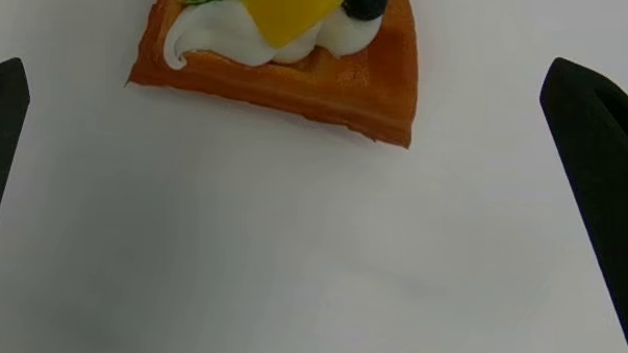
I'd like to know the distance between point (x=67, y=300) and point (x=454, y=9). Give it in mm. 214 millimetres.
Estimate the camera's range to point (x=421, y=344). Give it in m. 0.308 metres.
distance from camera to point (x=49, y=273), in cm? 27.1 centimetres.
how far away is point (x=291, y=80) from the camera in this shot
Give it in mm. 256 millimetres.
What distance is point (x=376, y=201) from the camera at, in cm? 30.4 centimetres.
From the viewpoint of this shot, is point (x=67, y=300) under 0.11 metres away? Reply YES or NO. NO.
